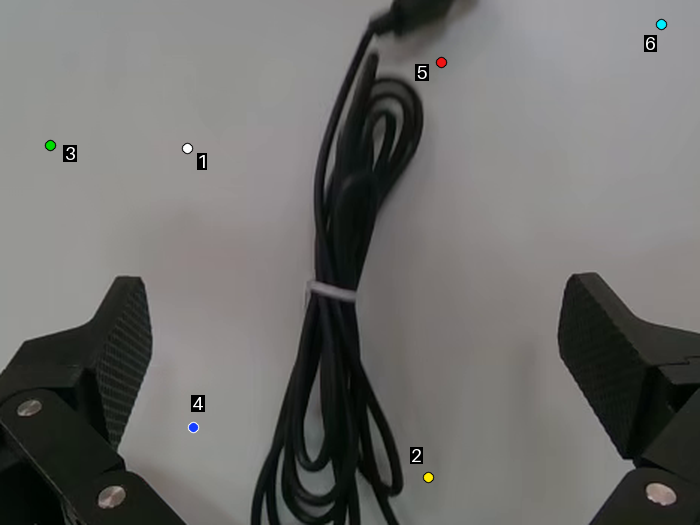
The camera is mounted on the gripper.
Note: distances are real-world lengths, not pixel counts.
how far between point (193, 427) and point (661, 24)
about 171 mm
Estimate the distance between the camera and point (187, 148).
about 193 mm
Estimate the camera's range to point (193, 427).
about 187 mm
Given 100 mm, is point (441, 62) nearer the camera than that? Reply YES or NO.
NO
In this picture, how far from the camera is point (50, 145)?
about 198 mm
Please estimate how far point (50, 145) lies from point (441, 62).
about 123 mm
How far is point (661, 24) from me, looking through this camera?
about 179 mm
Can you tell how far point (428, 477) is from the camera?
about 178 mm
